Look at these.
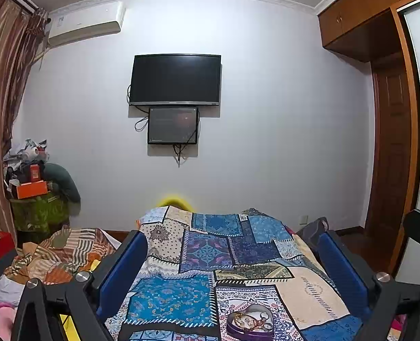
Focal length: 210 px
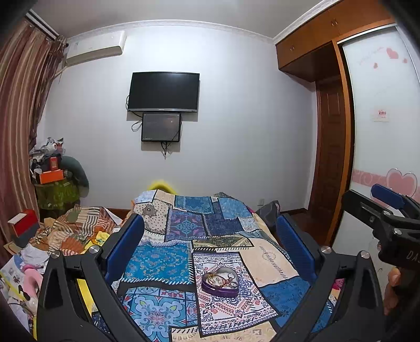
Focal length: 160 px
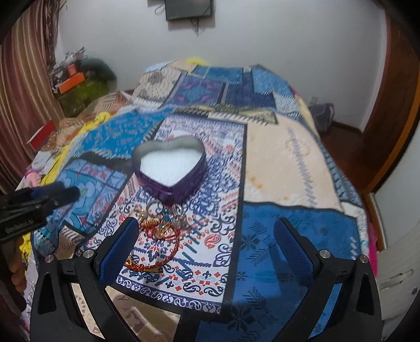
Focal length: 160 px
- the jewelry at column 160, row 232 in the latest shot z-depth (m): 0.16
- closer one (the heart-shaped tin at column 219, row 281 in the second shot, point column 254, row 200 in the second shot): heart-shaped tin at column 219, row 281 in the second shot
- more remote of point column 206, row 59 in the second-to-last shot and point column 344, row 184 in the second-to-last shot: point column 206, row 59 in the second-to-last shot
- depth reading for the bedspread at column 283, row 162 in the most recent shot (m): 0.25
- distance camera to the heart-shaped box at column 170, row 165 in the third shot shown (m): 0.21
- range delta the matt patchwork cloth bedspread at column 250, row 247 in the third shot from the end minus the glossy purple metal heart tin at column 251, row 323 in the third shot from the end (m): 0.54
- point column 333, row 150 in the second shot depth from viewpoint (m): 1.63
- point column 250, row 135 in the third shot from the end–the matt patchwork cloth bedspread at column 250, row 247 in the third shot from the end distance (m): 1.07
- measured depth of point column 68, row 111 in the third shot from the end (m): 1.57
